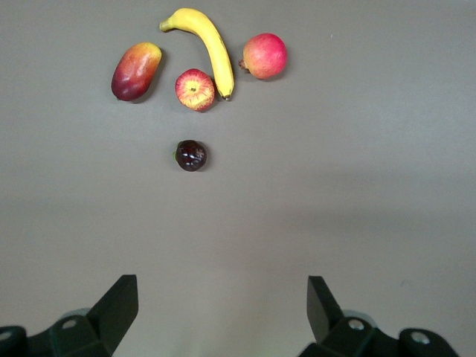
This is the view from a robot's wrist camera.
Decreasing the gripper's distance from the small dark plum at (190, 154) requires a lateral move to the left.
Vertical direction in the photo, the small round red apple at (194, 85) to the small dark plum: down.
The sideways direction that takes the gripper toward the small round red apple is left.
